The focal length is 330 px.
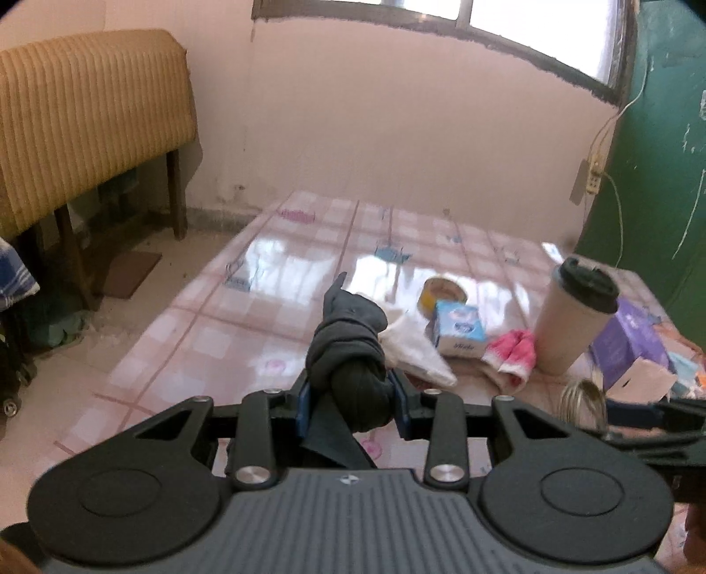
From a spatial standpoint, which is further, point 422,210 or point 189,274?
point 422,210

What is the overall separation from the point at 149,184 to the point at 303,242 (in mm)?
1092

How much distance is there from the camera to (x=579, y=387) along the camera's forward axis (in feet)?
0.600

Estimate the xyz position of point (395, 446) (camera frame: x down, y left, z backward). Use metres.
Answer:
(0.121, -0.036, -0.260)

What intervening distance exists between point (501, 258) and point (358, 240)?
10.15 inches

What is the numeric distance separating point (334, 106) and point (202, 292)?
947mm

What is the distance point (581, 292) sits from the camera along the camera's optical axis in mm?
273

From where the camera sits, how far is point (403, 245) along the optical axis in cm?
52.5

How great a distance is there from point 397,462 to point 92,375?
86.9 centimetres

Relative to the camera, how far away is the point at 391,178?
115.9cm

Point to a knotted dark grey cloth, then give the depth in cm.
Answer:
(349, 353), 13.5 cm

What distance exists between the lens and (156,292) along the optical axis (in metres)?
0.976

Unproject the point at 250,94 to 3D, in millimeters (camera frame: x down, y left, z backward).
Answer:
(-759, 376, -993)

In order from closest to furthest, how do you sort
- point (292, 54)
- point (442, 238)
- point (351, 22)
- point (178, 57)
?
point (442, 238), point (178, 57), point (351, 22), point (292, 54)

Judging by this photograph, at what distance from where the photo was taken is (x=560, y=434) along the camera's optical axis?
2.77 inches

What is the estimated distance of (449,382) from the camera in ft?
1.001

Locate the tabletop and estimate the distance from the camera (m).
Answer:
(274, 283), 0.399 m

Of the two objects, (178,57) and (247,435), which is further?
(178,57)

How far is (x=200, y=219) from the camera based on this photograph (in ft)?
4.251
